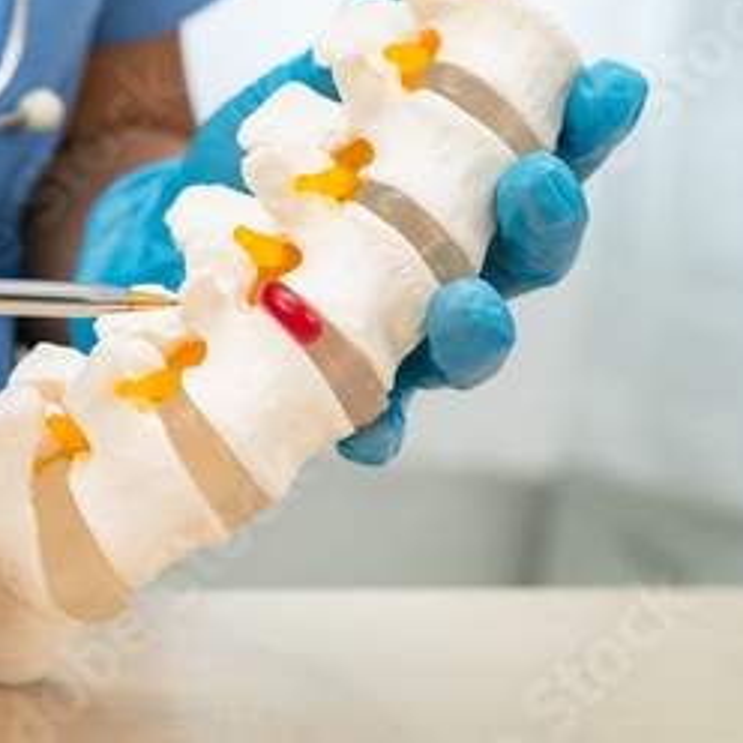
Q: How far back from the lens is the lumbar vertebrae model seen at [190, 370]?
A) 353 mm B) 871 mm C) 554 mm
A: C
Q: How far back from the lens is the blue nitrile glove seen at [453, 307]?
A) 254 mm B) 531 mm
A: B
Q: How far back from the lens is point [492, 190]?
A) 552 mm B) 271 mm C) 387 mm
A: A
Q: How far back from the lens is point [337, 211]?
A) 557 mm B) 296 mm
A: A
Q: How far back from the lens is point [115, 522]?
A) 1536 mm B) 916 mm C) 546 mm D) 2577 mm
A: C
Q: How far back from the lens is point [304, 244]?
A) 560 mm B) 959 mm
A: A
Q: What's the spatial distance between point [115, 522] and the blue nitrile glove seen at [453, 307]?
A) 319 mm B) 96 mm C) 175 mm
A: B
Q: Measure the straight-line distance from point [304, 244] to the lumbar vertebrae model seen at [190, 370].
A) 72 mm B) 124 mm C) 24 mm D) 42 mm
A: D
